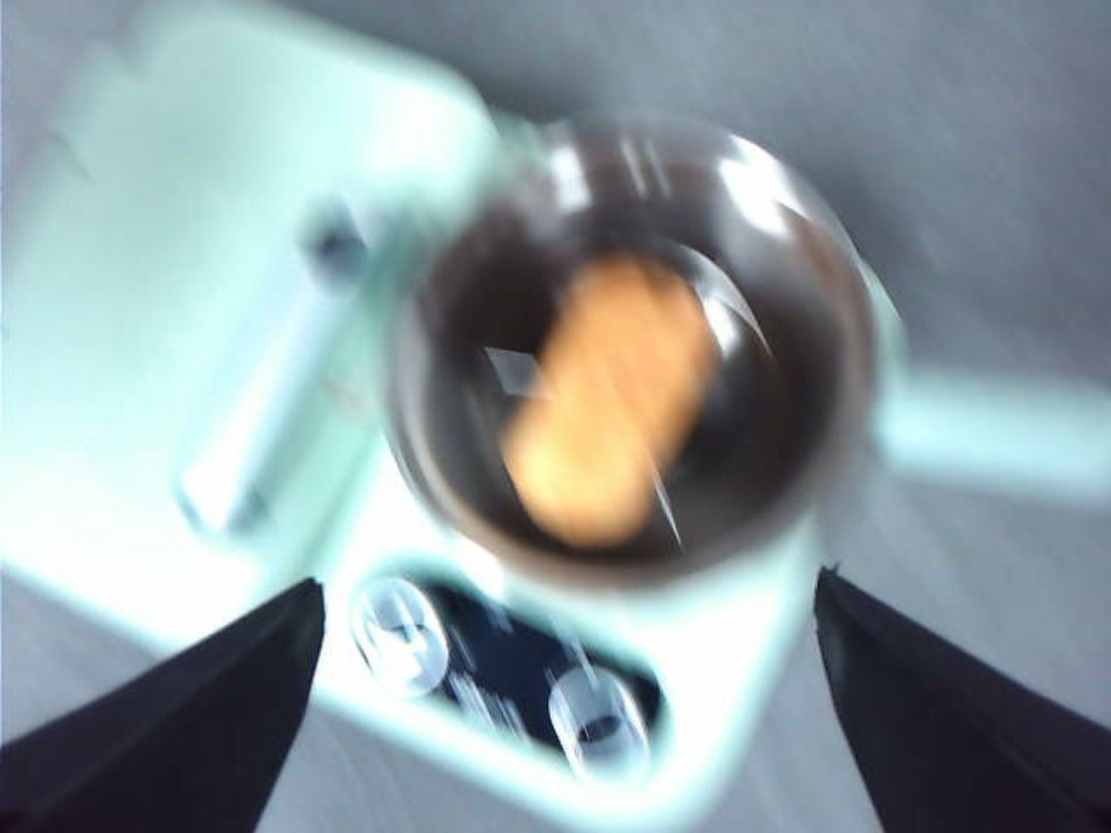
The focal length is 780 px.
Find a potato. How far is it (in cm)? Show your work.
Position in the image: (606, 419)
Endpoints: (555, 537), (664, 270)
Span in pixels = √((664 − 555)² + (537 − 270)²) = 288 px
True span ≈ 9.3 cm
Distance from the camera = focal length × true span ÷ span in pixels = 780 × 9.3 ÷ 288 = 25.2 cm
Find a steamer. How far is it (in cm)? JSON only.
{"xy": [625, 365], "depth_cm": 24.5}
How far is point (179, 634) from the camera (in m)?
0.300
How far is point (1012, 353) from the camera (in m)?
0.370
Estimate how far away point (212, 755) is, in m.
0.091
